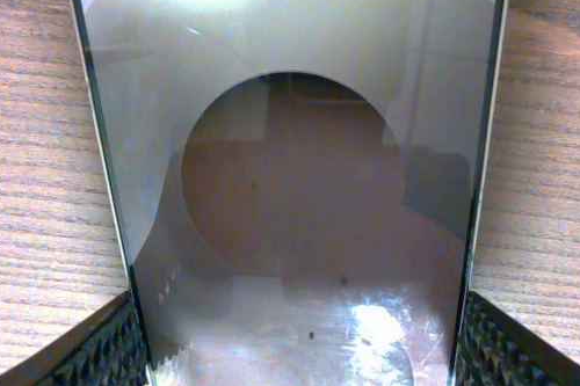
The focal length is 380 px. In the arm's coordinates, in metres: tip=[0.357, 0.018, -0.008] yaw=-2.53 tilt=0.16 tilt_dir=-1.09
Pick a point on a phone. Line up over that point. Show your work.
Phone: pixel (292, 86)
Where the gripper would land: (306, 313)
Error right in the picture ≈ -0.003 m
Error up in the picture ≈ 0.056 m
Picture right, in the arm's axes = (cos(yaw), sin(yaw)) = (cos(-2.53), sin(-2.53)) = (-0.819, -0.574)
Picture up, in the arm's axes = (-sin(yaw), cos(yaw)) = (0.574, -0.819)
Move = error right * picture right + error up * picture up = -0.003 * (-0.819, -0.574) + 0.056 * (0.574, -0.819) = (0.035, -0.044) m
Target = tip + move = (0.357, 0.018) + (0.035, -0.044) = (0.392, -0.026) m
Length of the move = sqrt(0.035^2 + (-0.044)^2) = 0.056 m
Lined up before the move (within 0.02 m)? 0.056 >= 0.02, so no
